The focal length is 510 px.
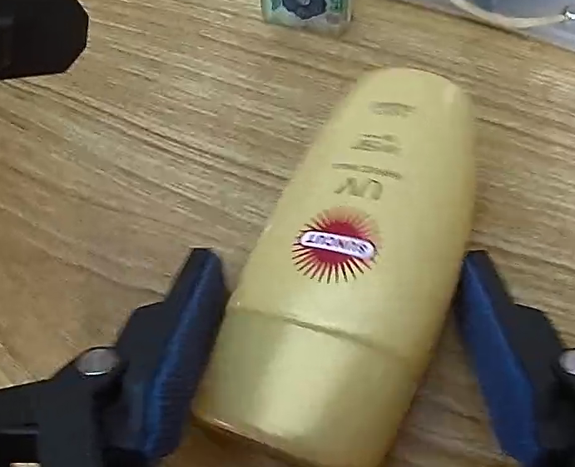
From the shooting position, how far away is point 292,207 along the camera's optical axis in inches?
4.48

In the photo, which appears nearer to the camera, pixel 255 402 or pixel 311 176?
pixel 255 402

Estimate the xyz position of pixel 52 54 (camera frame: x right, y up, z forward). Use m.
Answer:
(-0.055, 0.038, 0.103)

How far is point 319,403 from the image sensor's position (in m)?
0.090

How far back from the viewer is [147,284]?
13.5 cm

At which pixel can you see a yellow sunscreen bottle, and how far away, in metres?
(353,248), 0.102 metres

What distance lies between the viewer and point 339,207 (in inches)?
4.25

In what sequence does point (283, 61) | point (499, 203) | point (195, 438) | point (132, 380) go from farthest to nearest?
point (283, 61), point (499, 203), point (195, 438), point (132, 380)

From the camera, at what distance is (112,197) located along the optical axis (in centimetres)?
15.0

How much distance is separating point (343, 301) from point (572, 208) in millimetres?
85

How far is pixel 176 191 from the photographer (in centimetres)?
15.0

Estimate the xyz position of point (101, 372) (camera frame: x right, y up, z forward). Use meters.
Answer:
(-0.030, -0.023, 0.078)

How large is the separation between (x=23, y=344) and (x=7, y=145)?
79 mm

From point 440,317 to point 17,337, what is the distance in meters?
0.109

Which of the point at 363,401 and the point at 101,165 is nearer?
the point at 363,401

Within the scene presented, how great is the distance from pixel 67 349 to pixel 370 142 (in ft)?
0.308

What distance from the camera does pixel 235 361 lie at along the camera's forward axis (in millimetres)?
97

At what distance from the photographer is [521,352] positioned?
0.080 metres
